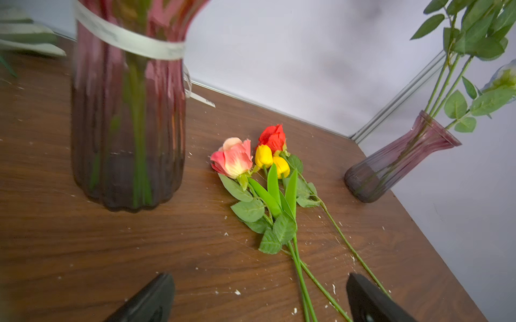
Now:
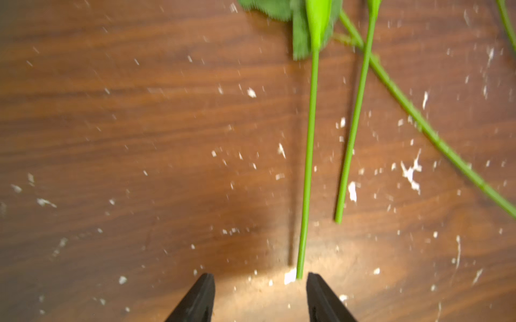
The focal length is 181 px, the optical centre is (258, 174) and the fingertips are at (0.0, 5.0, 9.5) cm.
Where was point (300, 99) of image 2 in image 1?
[268, 295]
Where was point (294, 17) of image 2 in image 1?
[265, 232]
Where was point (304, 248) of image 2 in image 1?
out of view
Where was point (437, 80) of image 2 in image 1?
[336, 275]
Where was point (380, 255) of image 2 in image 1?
out of view
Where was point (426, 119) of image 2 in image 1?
[338, 301]
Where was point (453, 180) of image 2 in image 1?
out of view
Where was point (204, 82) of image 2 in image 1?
[205, 286]
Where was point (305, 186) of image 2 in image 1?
out of view
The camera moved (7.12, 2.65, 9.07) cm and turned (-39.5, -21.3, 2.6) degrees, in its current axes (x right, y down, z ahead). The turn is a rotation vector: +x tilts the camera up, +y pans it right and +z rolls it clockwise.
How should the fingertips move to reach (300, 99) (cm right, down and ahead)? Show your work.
Match in image 1: (268, 295)
Lens distortion: small, but non-square pixels can throw off triangulation
Depth by eye ~ 15.2 cm
Right of the camera ~ 3.6 cm
Down from the camera ~ -5.9 cm
From the fingertips = (right, down, depth) - fingertips = (3.6, -5.9, 15.2) - (0.0, 5.0, 9.5) = (3.6, -10.9, 5.7) cm
Between the fingers? no
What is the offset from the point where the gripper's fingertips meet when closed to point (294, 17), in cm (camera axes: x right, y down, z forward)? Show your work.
Match in image 1: (265, 232)
Lens distortion: small, but non-square pixels can throw off triangulation
Depth by eye ~ 14.3 cm
Right of the camera ~ 2.9 cm
Down from the camera ~ -11.6 cm
From the fingertips = (right, down, depth) - fingertips = (2.9, -11.6, 14.3) - (0.0, 5.0, 9.5) = (2.9, -16.6, 4.8) cm
Between the fingers? no
